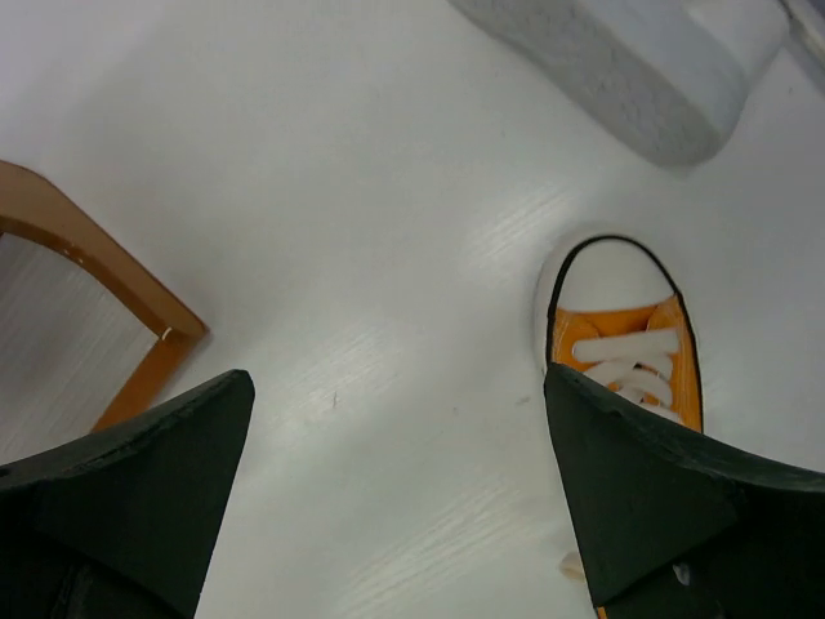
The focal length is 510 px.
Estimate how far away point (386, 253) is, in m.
0.34
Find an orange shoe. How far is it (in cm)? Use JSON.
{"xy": [611, 315], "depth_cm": 27.4}
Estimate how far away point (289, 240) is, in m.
0.35
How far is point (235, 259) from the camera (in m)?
0.35
